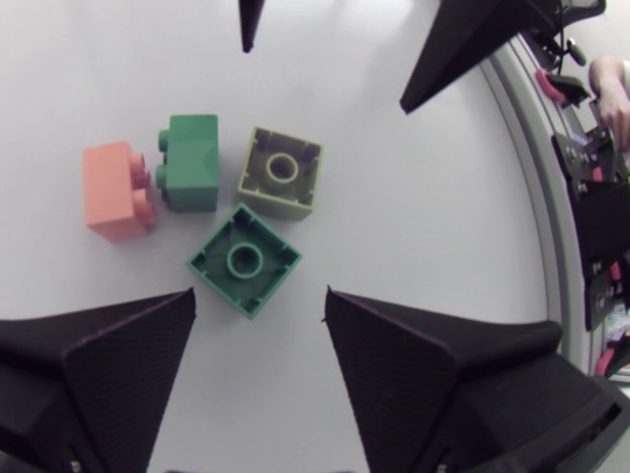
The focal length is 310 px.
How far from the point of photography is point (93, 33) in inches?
4.93

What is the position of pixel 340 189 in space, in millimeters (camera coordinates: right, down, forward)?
(13, -23, 155)

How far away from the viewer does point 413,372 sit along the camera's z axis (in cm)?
5.4

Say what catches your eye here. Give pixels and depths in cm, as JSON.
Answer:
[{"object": "dark green square brick", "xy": [246, 260], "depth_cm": 11.7}]

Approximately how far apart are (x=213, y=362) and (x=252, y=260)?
0.158ft

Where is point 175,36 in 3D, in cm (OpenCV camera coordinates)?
(-7.9, -12.0, 14.3)

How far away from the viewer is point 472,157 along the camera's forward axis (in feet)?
0.65

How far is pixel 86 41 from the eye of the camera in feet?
0.40

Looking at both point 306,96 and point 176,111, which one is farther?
point 306,96

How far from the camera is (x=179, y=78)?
0.454ft

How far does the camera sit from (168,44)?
0.461 feet

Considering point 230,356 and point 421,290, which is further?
point 421,290

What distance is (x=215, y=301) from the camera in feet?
0.41

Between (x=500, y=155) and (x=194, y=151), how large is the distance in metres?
0.23

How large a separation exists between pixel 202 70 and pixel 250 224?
97 mm

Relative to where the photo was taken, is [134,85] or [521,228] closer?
[134,85]

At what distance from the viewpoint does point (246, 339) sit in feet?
0.41
